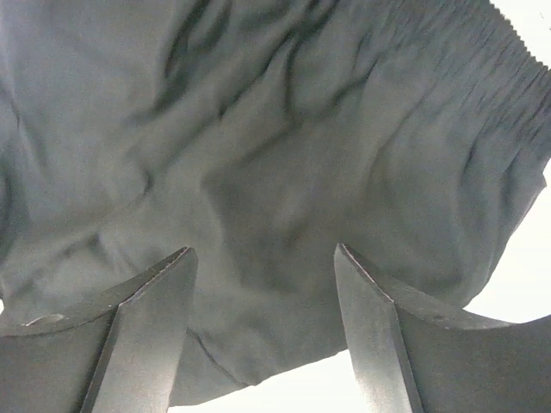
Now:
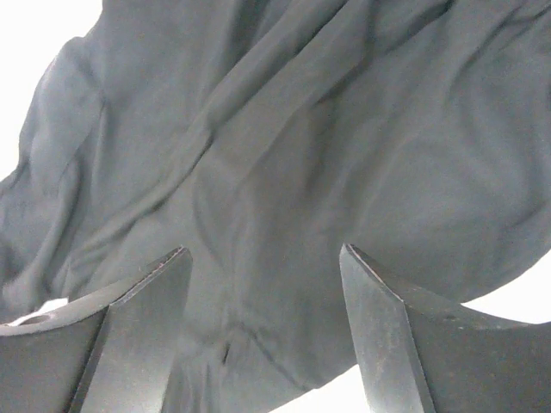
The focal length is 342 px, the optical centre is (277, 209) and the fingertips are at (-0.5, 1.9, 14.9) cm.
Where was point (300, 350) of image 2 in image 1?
[242, 351]
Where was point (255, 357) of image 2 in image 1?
[199, 358]
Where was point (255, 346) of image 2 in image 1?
[199, 348]
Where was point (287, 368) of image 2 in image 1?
[228, 368]
